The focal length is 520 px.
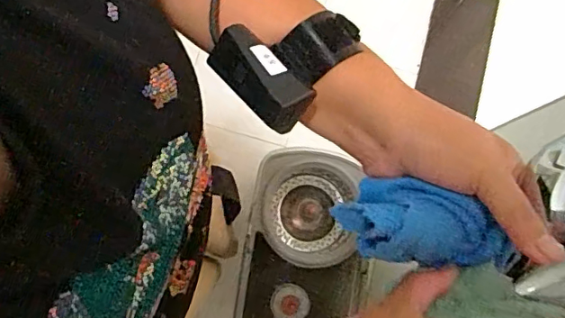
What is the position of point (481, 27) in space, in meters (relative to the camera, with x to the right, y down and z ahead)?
(0.665, -0.441, 1.779)

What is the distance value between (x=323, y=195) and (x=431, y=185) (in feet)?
3.14

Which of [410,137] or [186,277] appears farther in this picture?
[186,277]

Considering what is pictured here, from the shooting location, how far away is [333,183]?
130.9 cm

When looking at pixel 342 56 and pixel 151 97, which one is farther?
pixel 342 56

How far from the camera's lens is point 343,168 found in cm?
115.9

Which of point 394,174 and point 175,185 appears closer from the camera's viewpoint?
point 175,185

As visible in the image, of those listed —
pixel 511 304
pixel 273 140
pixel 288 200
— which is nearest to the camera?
pixel 511 304

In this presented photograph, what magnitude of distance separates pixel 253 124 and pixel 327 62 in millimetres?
1109

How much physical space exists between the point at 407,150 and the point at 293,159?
0.85 m

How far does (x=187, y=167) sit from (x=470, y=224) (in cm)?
16.9

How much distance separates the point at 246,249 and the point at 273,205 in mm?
154

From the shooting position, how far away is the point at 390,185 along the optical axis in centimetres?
32.9

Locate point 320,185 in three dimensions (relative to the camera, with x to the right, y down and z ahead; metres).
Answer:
(0.091, 0.062, 1.285)

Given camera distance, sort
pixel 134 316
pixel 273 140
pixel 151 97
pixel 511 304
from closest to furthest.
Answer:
pixel 151 97 < pixel 134 316 < pixel 511 304 < pixel 273 140

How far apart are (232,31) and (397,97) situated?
0.11m

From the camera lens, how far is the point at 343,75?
319mm

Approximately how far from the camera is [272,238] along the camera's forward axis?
1147 mm

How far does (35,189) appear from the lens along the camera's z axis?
0.27 metres

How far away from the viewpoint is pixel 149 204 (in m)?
0.26

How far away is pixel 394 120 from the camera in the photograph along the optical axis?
315mm

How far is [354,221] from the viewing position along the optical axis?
0.33 m

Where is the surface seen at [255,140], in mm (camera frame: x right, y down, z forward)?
(-75, -52, 1420)
